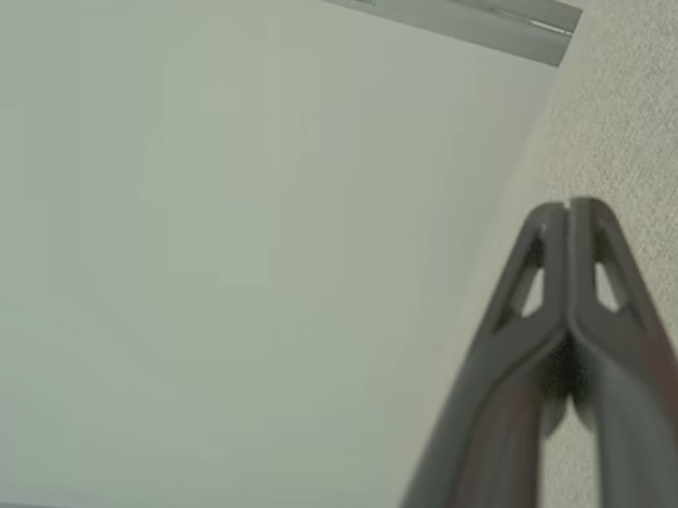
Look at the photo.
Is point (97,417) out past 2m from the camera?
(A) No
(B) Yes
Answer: A
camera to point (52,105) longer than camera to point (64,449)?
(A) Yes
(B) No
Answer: B
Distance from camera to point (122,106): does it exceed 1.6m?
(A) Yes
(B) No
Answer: B
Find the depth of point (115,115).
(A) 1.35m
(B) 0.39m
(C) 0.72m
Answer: C
